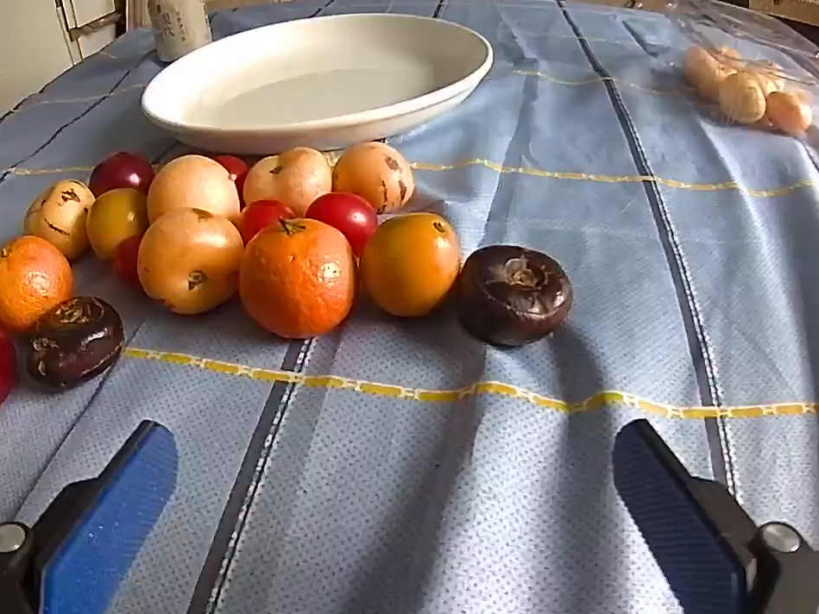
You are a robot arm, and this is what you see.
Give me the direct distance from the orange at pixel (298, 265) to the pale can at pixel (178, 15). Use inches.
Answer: approx. 17.7 inches
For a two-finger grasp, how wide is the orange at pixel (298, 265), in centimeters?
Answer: approx. 4.2 centimeters
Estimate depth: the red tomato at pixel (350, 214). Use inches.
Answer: approx. 8.7 inches
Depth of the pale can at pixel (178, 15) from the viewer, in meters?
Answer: approx. 0.482 meters
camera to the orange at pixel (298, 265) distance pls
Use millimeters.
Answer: approx. 184 millimeters
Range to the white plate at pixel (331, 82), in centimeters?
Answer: approx. 40.0 centimeters
